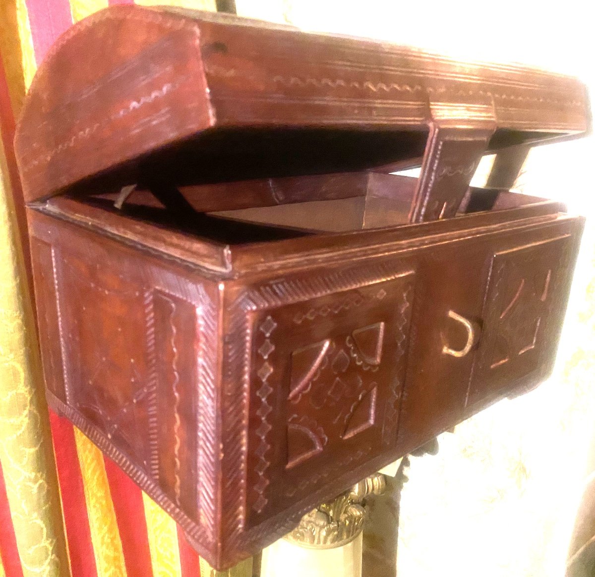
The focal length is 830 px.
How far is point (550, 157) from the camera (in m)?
0.773
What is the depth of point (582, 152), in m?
0.750
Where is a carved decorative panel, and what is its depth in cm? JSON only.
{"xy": [136, 370], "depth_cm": 58.1}
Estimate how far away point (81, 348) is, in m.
0.643
